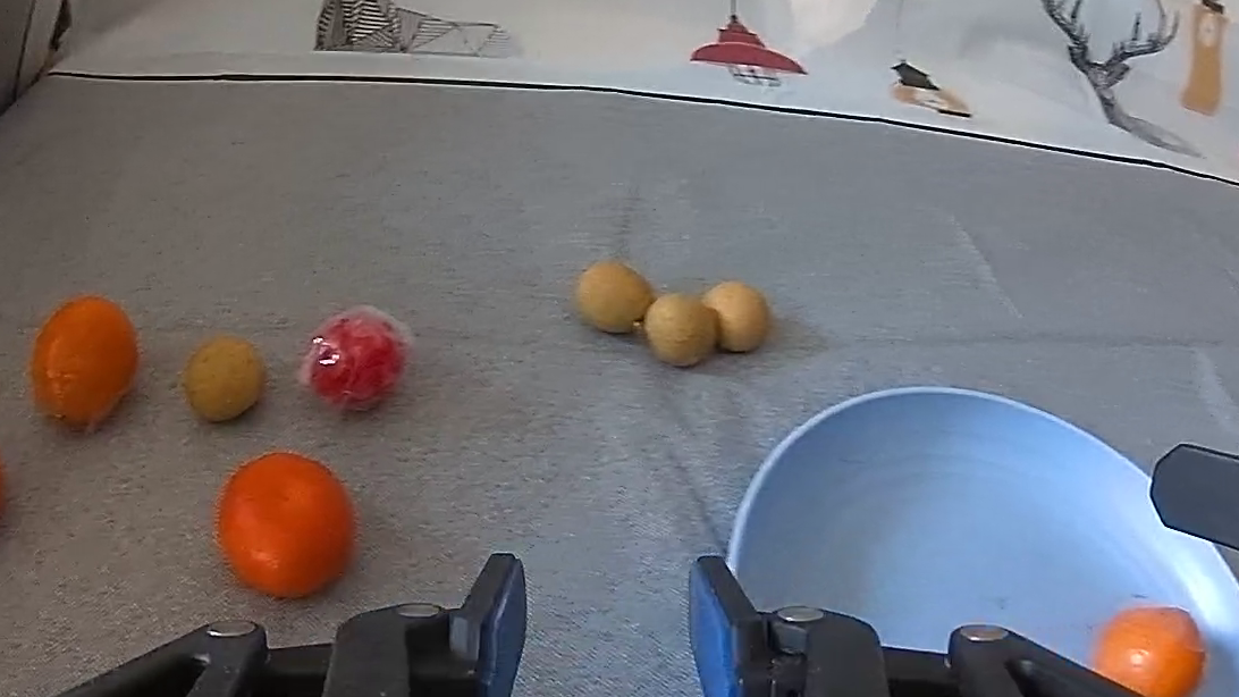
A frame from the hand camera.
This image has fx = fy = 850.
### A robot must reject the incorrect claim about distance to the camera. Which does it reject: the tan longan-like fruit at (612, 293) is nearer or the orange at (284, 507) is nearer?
the tan longan-like fruit is nearer

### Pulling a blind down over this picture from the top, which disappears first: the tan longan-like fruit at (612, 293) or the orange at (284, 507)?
the tan longan-like fruit

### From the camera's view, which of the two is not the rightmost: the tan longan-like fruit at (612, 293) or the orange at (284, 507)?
the orange

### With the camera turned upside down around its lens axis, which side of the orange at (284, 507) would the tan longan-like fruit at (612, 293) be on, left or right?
left

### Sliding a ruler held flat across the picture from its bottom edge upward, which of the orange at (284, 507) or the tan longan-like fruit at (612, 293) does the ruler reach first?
the orange

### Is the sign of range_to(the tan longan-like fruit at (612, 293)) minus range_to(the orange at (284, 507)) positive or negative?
positive

